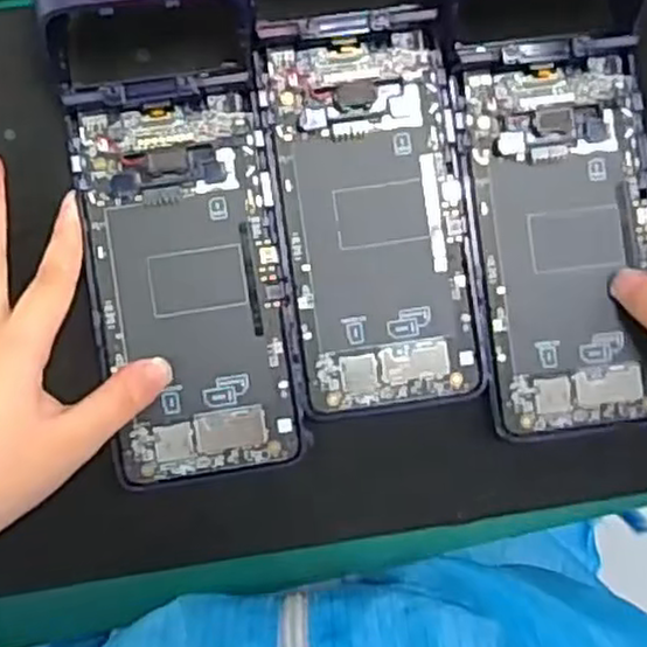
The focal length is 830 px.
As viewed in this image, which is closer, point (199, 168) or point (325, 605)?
point (325, 605)

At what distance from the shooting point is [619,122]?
14.17 inches

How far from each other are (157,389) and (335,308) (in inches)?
3.19

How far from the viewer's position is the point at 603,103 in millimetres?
358

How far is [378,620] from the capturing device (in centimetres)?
28.5

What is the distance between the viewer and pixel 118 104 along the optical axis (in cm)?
33.4

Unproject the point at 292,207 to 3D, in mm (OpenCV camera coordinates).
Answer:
(-13, -49, 350)

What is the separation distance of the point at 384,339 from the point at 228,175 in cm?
9.5

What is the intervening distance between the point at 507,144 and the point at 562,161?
25 mm

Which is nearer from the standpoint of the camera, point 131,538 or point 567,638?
point 567,638

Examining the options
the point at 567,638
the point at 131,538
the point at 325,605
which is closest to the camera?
the point at 567,638

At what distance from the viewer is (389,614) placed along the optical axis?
28.7cm

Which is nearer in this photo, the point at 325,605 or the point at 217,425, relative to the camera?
the point at 325,605

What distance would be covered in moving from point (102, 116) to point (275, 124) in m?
0.072

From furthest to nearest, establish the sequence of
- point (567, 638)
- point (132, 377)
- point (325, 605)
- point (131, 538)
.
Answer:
point (131, 538) > point (132, 377) > point (325, 605) > point (567, 638)

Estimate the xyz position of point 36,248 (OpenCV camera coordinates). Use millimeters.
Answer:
(-120, -31, 343)

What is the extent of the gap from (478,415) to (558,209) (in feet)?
0.310

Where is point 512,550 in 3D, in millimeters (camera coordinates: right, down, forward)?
(97, 117, 440)

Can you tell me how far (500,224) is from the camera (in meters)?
0.358

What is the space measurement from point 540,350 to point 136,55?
216 millimetres

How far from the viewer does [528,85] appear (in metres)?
0.358

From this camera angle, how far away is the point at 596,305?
0.361 meters

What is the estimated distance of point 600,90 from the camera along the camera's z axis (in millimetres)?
359
